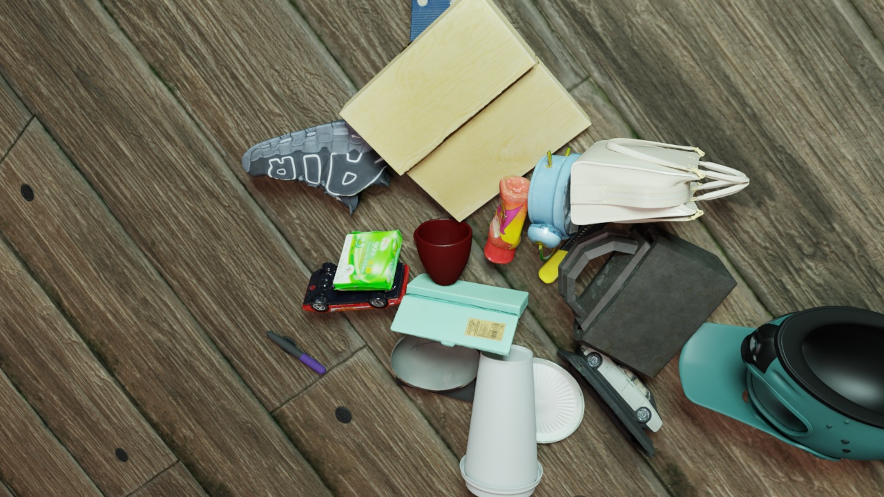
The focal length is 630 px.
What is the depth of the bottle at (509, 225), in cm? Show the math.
Opposite edges: (518, 176), (498, 264)
True size ≈ 13.3 cm
Size in pixels = sqrt((518 - 498)^2 + (264 - 176)^2) = 90 px
Distance from the camera = focal length * true size / size in pixels = 630 * 13.3 / 90 = 93.1 cm
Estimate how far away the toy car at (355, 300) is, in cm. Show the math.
Opposite edges: (307, 287), (406, 288)
True size ≈ 16.4 cm
Size in pixels = sqrt((406 - 307)^2 + (288 - 287)^2) = 99 px
Distance from the camera = focal length * true size / size in pixels = 630 * 16.4 / 99 = 104.4 cm
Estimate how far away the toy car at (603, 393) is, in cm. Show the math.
Opposite edges: (561, 349), (654, 453)
True size ≈ 21.3 cm
Size in pixels = sqrt((654 - 561)^2 + (453 - 349)^2) = 140 px
Distance from the camera = focal length * true size / size in pixels = 630 * 21.3 / 140 = 95.8 cm
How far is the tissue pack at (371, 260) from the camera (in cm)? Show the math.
Opposite edges: (339, 260), (398, 260)
True size ≈ 9.6 cm
Size in pixels = 398 - 339 = 59 px
Distance from the camera = focal length * true size / size in pixels = 630 * 9.6 / 59 = 102.5 cm
